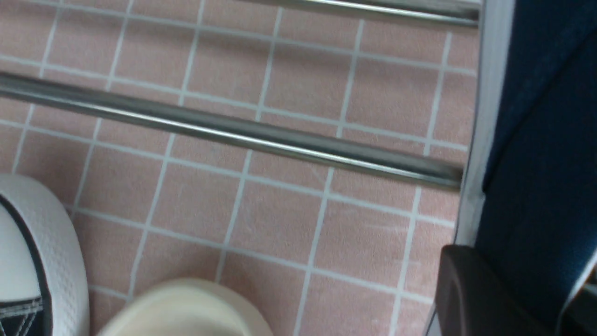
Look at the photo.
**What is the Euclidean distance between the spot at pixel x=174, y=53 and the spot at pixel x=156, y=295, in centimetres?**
14.6

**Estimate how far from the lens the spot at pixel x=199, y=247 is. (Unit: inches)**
9.7

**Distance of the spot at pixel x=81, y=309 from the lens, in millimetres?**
237

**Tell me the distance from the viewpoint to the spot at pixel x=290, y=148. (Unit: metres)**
0.171

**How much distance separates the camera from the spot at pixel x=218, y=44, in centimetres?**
26.3

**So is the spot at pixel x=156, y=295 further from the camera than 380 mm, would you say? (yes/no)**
No.

